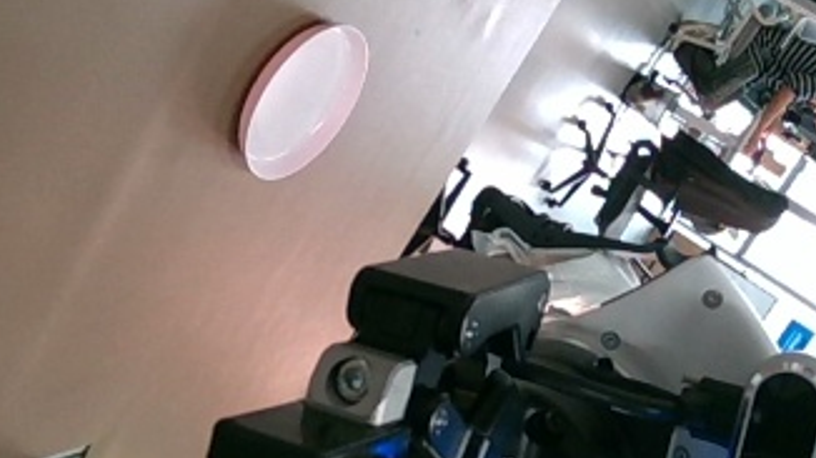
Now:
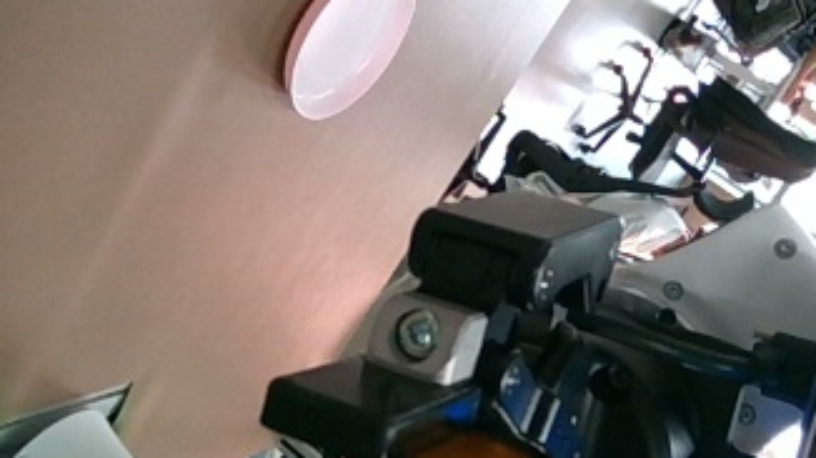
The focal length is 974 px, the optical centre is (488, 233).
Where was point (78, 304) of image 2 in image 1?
[33, 366]
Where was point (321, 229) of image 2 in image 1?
[280, 287]
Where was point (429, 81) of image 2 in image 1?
[385, 140]
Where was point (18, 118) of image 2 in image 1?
out of view
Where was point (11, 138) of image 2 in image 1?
out of view
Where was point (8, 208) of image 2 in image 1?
out of view
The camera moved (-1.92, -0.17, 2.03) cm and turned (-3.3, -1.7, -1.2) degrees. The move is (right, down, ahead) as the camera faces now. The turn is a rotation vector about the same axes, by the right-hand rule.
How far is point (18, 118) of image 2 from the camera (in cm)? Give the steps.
Same point in image 1: out of view, so can't triangulate
Depth by eye ≈ 69.0 cm
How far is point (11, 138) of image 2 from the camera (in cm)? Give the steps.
Same point in image 1: out of view, so can't triangulate
Depth by eye ≈ 69.8 cm
